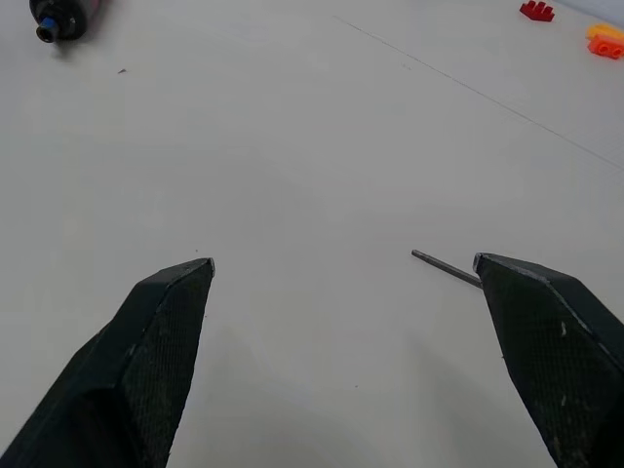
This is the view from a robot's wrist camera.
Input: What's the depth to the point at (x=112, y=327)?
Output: approx. 0.064 meters
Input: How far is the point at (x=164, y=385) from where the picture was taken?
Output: approx. 0.068 meters
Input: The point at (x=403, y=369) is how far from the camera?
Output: approx. 0.135 meters
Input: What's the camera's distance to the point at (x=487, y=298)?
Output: approx. 0.096 meters
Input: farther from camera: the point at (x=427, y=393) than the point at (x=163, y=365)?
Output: yep
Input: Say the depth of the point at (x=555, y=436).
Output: approx. 0.068 meters
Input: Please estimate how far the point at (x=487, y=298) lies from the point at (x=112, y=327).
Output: approx. 0.084 meters
